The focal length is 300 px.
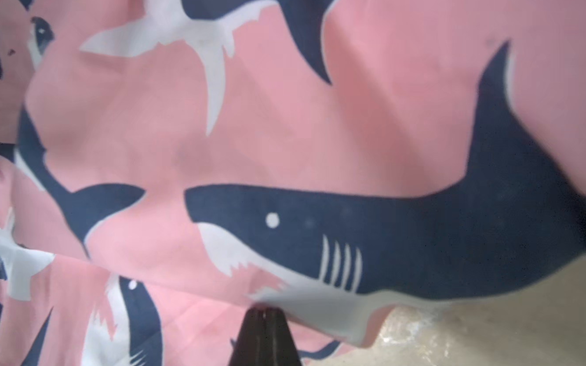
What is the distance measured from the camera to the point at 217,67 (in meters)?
0.108

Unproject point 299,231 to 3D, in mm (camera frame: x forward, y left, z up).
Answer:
(97, -2, -14)

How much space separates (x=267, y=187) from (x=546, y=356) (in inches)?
4.37

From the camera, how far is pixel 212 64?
10.9 cm

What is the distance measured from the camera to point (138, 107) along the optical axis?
0.376ft

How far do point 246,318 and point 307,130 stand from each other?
58mm

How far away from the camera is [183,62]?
11.2 centimetres

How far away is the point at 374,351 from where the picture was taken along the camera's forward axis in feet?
0.441

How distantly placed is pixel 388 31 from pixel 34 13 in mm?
174

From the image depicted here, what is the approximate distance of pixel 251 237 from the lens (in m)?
0.101

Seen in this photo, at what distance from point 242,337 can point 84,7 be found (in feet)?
0.457

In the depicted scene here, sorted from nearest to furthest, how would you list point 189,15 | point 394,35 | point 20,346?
point 394,35
point 189,15
point 20,346

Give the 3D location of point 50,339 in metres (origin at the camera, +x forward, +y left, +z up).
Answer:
(0.140, 0.119, -0.072)

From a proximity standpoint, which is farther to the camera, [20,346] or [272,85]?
[20,346]

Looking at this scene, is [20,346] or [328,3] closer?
[328,3]

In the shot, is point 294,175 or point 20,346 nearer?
point 294,175

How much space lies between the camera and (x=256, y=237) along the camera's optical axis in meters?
0.100

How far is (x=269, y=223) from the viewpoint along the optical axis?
0.100m

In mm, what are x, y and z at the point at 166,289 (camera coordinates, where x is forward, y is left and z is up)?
(121, 52, -41)

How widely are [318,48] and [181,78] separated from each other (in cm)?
5.5

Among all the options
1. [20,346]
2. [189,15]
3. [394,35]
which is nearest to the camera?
[394,35]

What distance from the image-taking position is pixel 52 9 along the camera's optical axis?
130 millimetres

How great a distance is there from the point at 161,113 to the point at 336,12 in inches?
2.89
